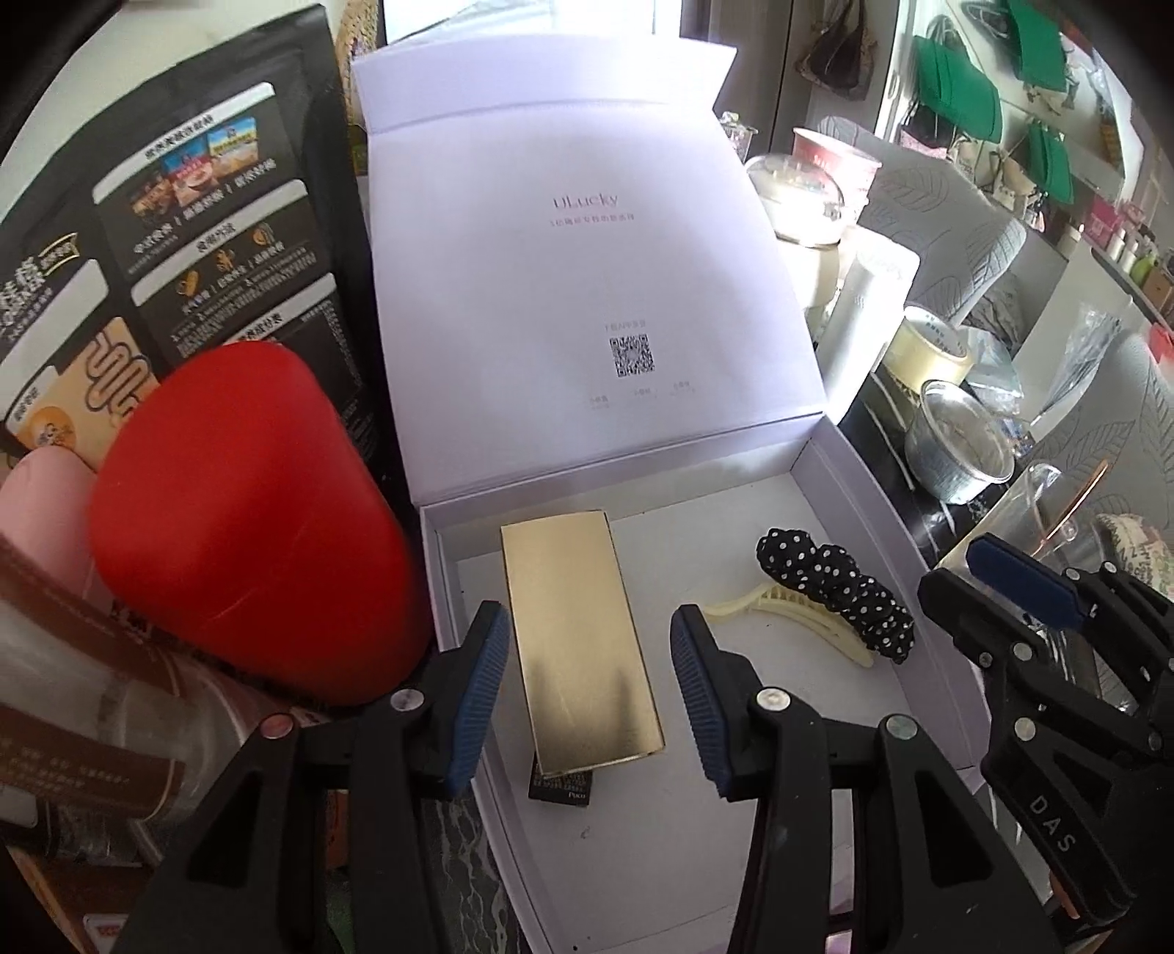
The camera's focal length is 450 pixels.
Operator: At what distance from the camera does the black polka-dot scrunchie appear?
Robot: 184 mm
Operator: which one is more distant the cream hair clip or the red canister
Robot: the cream hair clip
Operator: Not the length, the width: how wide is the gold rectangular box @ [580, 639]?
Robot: 43 mm
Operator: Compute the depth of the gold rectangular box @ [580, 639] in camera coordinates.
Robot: 157 mm
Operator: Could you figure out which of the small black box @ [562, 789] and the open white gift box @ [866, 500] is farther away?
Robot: the open white gift box
